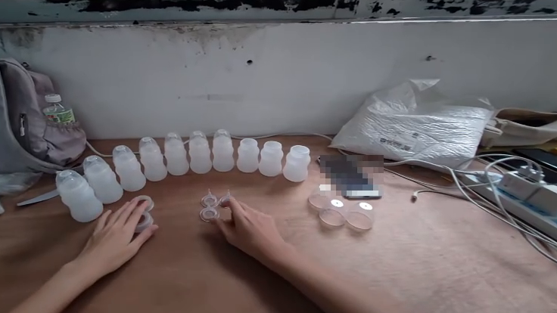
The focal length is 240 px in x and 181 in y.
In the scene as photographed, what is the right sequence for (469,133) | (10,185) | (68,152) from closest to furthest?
(10,185)
(68,152)
(469,133)

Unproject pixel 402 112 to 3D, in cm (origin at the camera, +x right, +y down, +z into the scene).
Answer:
(33.9, -17.0, 76.3)

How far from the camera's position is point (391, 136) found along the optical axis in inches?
26.49

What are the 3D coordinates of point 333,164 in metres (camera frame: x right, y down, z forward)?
(0.127, 0.020, 0.658)

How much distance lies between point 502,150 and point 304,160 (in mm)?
606

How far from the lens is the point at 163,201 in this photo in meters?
0.49

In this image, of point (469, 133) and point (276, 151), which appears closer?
point (276, 151)

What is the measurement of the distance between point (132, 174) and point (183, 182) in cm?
11.6

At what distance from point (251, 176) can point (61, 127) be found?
0.49m

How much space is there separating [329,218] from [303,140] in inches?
12.51

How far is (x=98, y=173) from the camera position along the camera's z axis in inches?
16.02

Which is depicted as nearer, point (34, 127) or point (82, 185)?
point (82, 185)

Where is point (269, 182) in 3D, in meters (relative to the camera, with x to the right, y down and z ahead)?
(-0.024, 0.075, 0.575)

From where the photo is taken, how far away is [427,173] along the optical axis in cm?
68.9

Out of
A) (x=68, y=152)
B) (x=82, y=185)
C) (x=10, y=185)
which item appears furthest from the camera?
(x=68, y=152)

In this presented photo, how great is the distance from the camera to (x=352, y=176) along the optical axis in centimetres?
62.7

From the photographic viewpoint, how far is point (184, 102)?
1.998 ft

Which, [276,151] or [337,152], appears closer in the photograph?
[276,151]

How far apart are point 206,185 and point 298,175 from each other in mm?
202

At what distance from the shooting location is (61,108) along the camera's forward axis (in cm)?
46.0

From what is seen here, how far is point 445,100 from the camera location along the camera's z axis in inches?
31.63

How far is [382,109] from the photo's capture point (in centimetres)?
71.6

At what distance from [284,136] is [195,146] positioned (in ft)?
1.07
